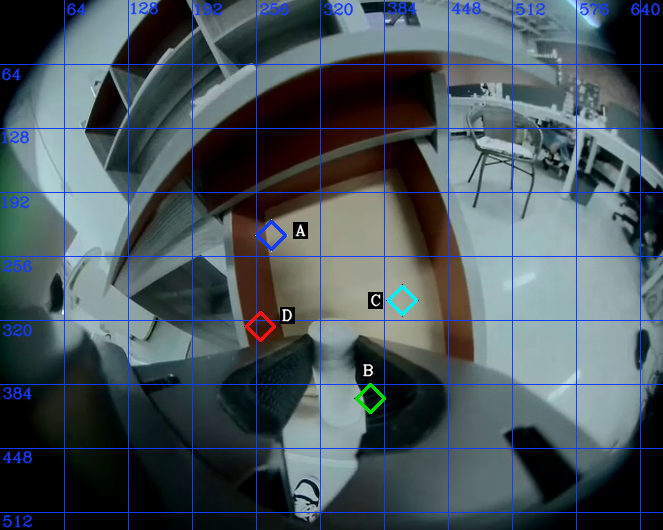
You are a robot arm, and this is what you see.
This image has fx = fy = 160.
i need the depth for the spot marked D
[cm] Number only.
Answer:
13.3
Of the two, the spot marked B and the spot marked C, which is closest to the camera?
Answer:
spot marked B
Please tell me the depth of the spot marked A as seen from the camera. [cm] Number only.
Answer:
17.7
